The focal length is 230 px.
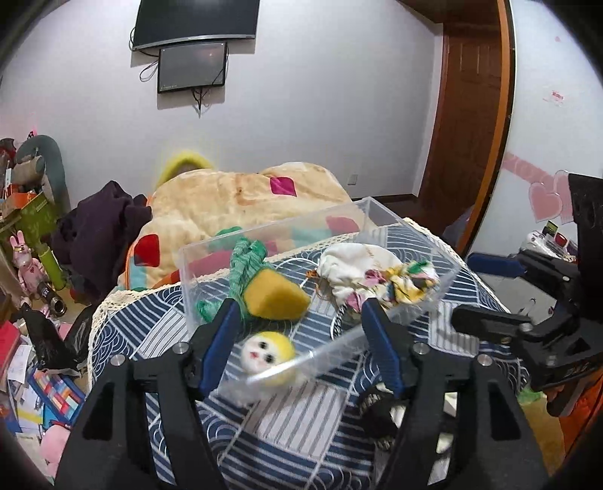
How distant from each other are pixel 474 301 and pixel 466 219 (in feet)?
5.389

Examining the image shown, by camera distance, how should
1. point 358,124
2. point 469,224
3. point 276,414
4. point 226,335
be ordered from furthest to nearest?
1. point 358,124
2. point 469,224
3. point 276,414
4. point 226,335

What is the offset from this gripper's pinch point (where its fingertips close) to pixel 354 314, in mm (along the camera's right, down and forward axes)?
(50, 32, 79)

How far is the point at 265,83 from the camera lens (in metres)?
1.191

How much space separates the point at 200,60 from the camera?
89.0 centimetres

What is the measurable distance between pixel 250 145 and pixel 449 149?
1.766 meters

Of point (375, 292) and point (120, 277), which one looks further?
point (120, 277)

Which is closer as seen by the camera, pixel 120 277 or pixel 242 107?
pixel 120 277

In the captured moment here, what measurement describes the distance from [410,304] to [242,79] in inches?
58.60

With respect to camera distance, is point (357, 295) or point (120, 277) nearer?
point (357, 295)

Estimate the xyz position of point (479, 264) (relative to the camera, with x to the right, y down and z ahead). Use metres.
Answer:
(0.160, 0.018, 0.163)

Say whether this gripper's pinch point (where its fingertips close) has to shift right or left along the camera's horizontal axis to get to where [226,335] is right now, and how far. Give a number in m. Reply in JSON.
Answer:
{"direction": "left", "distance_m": 0.034}

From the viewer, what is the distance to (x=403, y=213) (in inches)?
80.45

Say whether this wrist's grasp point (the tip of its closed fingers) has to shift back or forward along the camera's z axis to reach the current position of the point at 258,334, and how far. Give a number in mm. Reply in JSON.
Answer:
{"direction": "forward", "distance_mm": 58}

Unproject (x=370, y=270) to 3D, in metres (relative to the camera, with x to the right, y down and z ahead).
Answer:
(0.071, 0.027, 0.233)

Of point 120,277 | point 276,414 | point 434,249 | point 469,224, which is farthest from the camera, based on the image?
point 469,224

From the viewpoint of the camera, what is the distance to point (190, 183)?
2.193ft

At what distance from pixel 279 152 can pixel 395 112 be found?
1.112 meters

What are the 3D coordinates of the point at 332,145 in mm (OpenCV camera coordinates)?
(232, -750, 1642)

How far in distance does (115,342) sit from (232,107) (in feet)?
4.617

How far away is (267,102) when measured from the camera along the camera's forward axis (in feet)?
4.174

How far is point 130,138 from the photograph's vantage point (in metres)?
1.009

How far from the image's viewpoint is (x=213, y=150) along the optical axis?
1309 millimetres

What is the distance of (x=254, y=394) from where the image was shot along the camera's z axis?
0.499 ft

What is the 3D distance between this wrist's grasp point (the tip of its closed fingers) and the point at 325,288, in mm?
146

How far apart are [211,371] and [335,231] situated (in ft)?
0.879

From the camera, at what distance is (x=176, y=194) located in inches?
25.29
